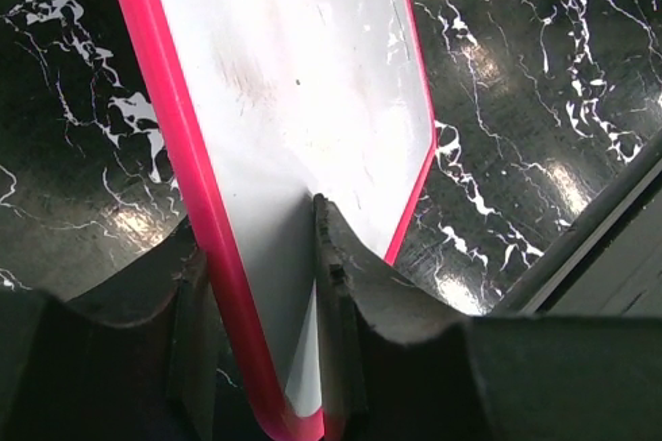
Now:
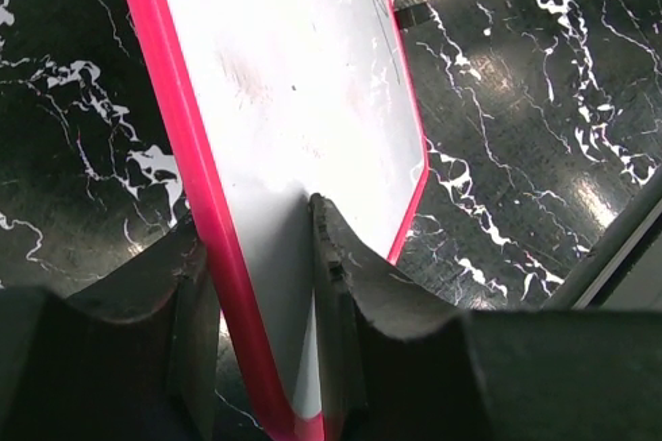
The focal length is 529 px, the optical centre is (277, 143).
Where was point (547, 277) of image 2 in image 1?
[528, 249]
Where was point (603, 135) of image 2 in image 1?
[593, 110]
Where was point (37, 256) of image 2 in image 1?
[10, 202]
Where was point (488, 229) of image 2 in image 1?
[473, 199]
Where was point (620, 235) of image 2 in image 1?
[602, 211]
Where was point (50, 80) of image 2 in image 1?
[30, 16]
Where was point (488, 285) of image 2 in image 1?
[469, 254]
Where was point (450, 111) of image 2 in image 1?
[444, 76]
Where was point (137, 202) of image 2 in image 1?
[117, 151]
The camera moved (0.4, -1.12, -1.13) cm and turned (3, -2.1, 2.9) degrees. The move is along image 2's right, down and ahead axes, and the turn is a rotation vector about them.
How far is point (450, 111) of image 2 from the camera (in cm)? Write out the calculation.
Same point in image 1: (444, 76)
Lens distortion: small
With the camera's turn undone = (444, 76) rotated by (-3, 2.1, -2.9) degrees = (462, 94)
Parallax in y = 94 - 111 = -17 px
Pixels from centre = 94 - 143 = -49 px
Depth = (focal length × move down - pixels from centre × move ahead) / parallax = (529 × (-1.12) - (-49) × (-1.13)) / (-17) = (-592.48 - 55.37) / (-17) = -647.85 / (-17) = 38.1 cm
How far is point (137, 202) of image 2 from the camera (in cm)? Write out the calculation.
Same point in image 1: (117, 151)
Lens distortion: small
With the camera's turn undone = (117, 151) rotated by (-3, 2.1, -2.9) degrees = (139, 186)
Parallax in y = 186 - 202 = -16 px
Pixels from centre = 186 - 143 = 43 px
Depth = (focal length × move down - pixels from centre × move ahead) / parallax = (529 × (-1.12) - 43 × (-1.13)) / (-16) = (-592.48 - (-48.59)) / (-16) = -543.89 / (-16) = 34.0 cm
